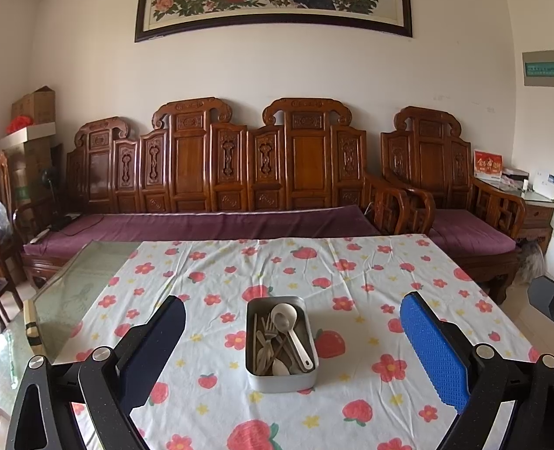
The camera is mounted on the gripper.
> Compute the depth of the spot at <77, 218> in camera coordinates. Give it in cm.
The distance between the lens and the spot at <77, 218> is 146.2cm.
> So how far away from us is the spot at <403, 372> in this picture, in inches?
The distance between the lens and the spot at <403, 372> is 16.0in.
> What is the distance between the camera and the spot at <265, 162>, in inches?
The estimated depth of the spot at <265, 162> from the camera is 59.6in.
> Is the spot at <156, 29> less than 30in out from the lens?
no
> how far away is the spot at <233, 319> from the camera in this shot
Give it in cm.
The spot at <233, 319> has a depth from the camera of 57.3cm.
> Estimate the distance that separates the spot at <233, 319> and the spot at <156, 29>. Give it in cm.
The spot at <156, 29> lies at a distance from the spot at <233, 319> of about 175.4cm.
